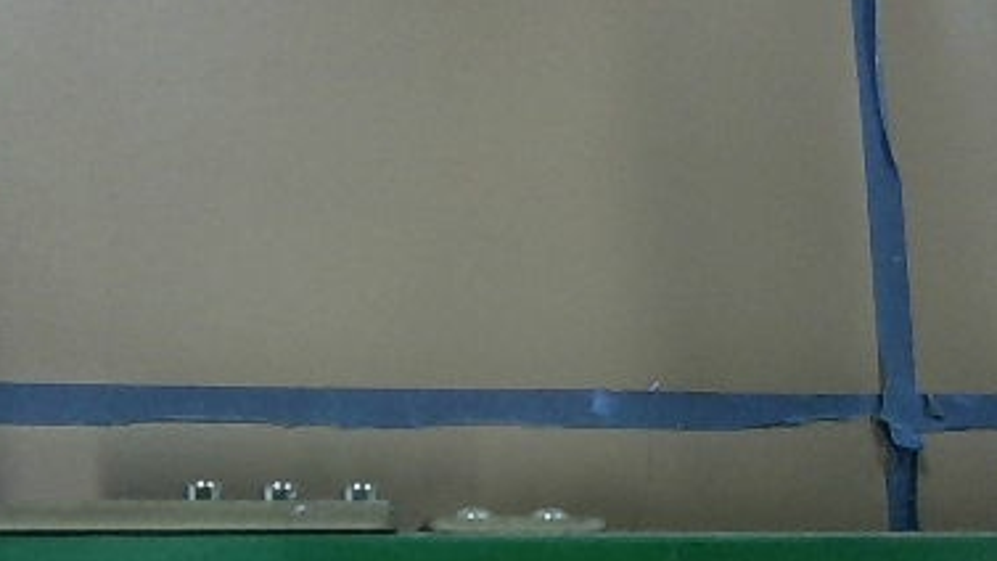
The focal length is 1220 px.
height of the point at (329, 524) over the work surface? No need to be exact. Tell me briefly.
It's 0.07 meters up.
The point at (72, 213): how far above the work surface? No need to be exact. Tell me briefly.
Its height is 0.00 meters.
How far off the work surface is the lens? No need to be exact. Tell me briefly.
The camera is at 0.29 meters.
